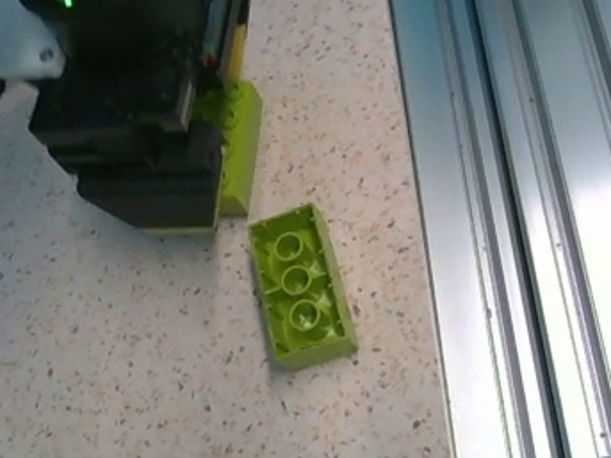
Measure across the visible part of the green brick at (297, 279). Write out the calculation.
Physical span ≈ 6.6 cm
Opposite edges: (280, 215), (319, 362)
Apparent span = √((319 − 280)² + (362 − 215)²) = 152 px
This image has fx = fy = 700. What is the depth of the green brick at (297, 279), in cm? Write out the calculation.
Depth = focal length × physical span / apparent span = 700 × 6.6 / 152 = 30.4 cm
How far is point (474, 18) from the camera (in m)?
0.339
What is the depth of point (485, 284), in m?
0.285
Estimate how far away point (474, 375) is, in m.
0.272
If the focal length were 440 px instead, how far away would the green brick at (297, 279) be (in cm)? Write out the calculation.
Depth = focal length × physical span / apparent span = 440 × 6.6 / 152 = 19.1 cm
